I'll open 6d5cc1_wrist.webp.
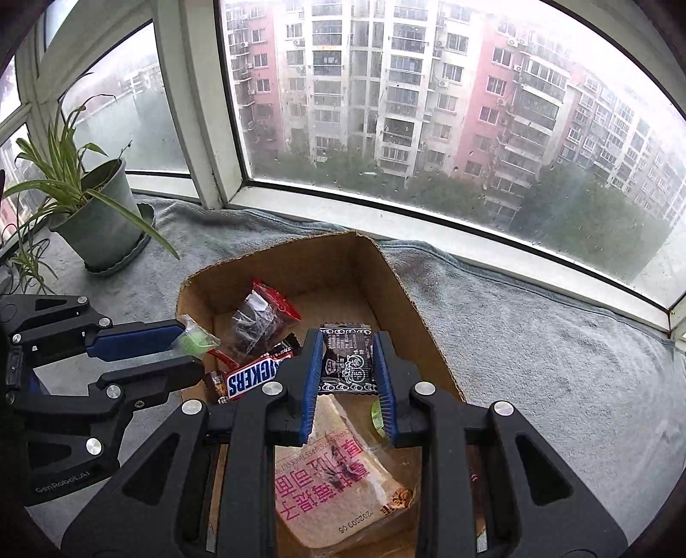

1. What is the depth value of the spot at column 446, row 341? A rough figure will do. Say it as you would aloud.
two hundred thirty-two millimetres
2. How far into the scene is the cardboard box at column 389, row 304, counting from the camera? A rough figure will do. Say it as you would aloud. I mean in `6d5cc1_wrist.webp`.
two hundred fourteen millimetres
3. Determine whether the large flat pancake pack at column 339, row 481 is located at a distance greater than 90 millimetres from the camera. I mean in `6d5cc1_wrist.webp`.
yes
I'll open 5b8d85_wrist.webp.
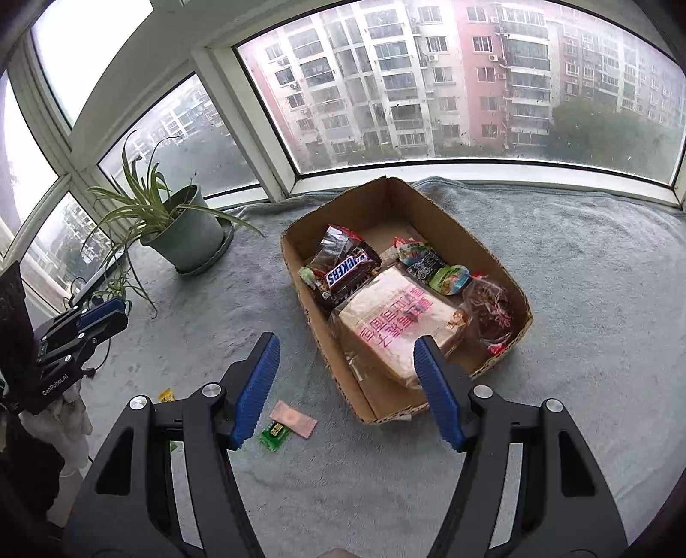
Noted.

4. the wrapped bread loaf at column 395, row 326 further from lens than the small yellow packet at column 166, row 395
no
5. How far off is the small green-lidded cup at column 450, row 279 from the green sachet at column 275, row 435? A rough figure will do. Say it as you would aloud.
two hundred forty-five millimetres
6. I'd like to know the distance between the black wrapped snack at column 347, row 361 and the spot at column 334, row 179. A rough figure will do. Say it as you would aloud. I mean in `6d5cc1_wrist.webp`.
two hundred forty-nine millimetres
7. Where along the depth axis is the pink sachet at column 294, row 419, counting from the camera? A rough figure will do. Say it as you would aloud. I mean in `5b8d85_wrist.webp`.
two hundred thirty-eight millimetres
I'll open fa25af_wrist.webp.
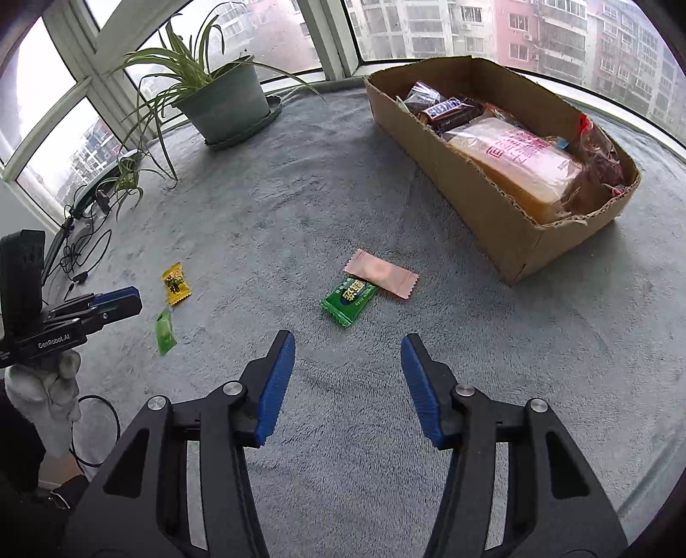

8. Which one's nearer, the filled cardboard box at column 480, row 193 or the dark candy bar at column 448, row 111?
the filled cardboard box
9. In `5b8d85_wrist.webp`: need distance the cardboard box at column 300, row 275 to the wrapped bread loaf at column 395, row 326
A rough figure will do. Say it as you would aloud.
one hundred twenty-five millimetres
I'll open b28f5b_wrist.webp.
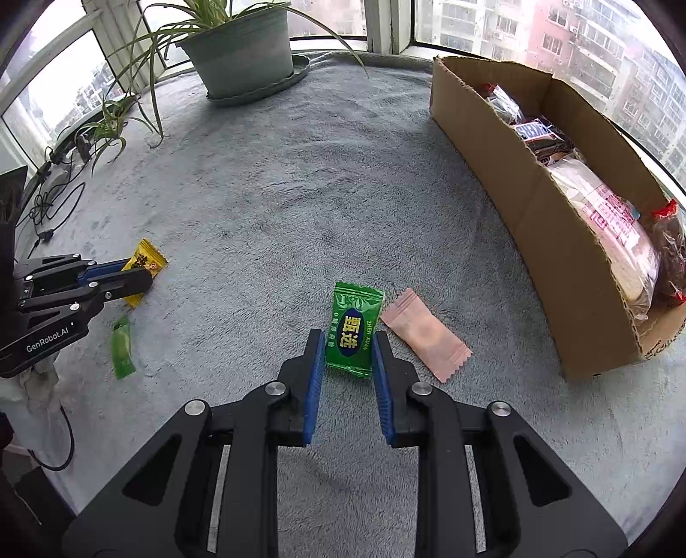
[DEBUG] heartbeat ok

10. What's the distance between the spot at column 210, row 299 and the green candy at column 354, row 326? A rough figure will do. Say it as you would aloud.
ninety-four millimetres
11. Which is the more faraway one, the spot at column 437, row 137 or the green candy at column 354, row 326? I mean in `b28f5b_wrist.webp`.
the spot at column 437, row 137
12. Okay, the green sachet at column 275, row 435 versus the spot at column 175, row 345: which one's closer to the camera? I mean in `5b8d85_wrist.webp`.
the green sachet at column 275, row 435
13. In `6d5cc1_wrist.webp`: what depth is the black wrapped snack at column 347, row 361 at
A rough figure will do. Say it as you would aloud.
one hundred sixteen millimetres
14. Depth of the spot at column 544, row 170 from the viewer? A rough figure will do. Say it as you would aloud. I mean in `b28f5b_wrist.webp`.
ninety-three millimetres
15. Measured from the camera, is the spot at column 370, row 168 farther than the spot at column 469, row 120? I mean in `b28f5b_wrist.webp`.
yes
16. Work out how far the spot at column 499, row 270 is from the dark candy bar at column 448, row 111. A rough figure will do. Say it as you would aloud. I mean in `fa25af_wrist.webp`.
one hundred forty-nine millimetres
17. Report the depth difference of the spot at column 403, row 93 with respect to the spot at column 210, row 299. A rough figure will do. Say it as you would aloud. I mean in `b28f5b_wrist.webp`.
eighty-six millimetres
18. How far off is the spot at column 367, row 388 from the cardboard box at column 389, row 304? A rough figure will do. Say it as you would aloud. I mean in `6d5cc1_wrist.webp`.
one hundred eleven millimetres
